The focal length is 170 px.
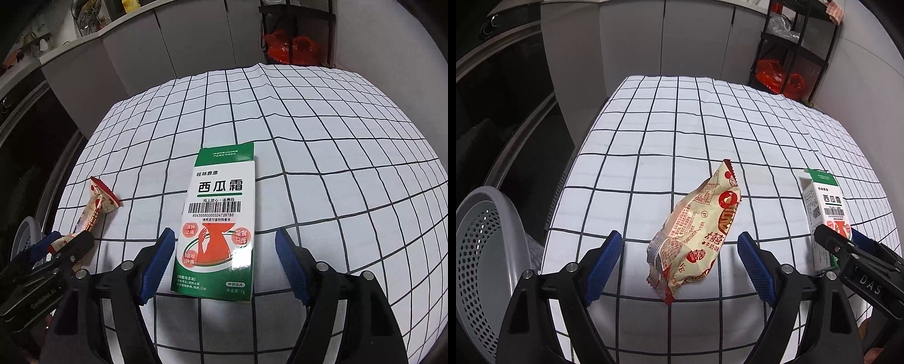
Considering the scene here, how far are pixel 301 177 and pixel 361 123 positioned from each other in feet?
0.497

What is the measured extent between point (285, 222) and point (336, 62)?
2.344 ft

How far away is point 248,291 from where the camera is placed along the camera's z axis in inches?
3.23

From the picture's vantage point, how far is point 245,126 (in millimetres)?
190

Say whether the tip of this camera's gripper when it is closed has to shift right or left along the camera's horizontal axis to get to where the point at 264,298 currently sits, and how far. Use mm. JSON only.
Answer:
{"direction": "right", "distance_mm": 26}

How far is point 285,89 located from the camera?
232 millimetres

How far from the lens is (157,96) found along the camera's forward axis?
0.290 metres

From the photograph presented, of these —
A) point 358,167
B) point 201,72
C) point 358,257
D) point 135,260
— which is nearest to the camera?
point 135,260

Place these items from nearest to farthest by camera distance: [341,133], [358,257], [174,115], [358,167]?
[358,257] < [358,167] < [341,133] < [174,115]

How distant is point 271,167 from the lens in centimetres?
15.0

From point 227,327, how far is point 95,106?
930 mm

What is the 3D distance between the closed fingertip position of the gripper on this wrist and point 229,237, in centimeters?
3.1

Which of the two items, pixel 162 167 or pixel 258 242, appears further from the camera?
pixel 162 167

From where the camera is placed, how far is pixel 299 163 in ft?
0.493

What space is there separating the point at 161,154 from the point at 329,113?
0.748 ft

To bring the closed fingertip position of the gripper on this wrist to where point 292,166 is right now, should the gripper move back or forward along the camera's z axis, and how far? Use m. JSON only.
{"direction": "forward", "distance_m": 0.019}

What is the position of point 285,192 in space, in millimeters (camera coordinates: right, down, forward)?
(49, 2, 135)

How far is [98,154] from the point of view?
9.13 inches

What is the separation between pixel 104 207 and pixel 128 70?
1.012 meters

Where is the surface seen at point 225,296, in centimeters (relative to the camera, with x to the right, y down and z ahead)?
(0.0, 5.9, 8.3)

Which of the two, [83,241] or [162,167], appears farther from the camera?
[162,167]

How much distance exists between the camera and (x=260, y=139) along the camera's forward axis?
0.172 meters

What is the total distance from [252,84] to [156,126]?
0.565 feet

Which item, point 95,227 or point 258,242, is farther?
point 95,227

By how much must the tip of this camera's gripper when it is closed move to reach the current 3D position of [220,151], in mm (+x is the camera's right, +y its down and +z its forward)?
(-5, -70, 12)

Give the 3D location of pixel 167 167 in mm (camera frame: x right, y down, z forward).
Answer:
(-62, -25, 178)

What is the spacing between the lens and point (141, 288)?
6.1 centimetres
